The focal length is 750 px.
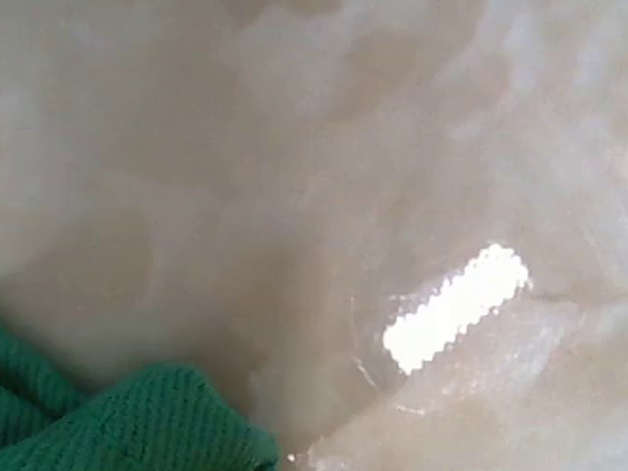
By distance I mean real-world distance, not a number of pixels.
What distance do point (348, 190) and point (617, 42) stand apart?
0.03 metres

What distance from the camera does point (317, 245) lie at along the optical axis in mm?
89

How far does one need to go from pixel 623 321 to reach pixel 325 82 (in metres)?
0.05

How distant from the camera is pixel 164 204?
83 millimetres

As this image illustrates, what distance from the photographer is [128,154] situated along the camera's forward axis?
0.08 m

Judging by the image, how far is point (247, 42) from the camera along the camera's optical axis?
7.8cm

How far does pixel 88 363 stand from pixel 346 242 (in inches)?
1.37

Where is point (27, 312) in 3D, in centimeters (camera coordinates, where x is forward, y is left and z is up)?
(8.6, 3.4, -0.9)

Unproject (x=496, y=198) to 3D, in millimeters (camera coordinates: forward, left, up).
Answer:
(90, -21, 4)

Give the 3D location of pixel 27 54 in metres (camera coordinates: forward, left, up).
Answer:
(0.075, 0.030, 0.019)

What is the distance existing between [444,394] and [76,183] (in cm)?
5.4

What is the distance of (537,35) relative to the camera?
83 millimetres

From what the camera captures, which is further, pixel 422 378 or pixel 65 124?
pixel 422 378

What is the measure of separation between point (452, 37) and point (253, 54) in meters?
0.02

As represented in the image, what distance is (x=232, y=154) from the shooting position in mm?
83

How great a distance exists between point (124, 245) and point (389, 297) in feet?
0.11

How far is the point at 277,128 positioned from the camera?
0.270 feet

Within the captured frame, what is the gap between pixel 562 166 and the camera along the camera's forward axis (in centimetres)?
9.0

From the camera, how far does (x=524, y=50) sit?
84 mm
